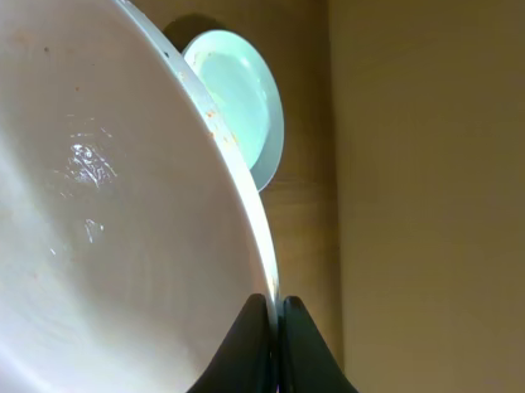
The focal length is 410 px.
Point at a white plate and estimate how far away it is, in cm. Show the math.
Pixel: (224, 59)
Edge pixels: (208, 31), (280, 158)
Apparent span = √((280 − 208)² + (158 − 31)²) = 146 px
Real span ≈ 18.2 cm
Distance from the camera = focal length × real span ÷ apparent span = 410 × 18.2 ÷ 146 = 51.1 cm
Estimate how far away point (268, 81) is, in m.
0.535
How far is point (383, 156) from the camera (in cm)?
69.6
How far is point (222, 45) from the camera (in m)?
0.468
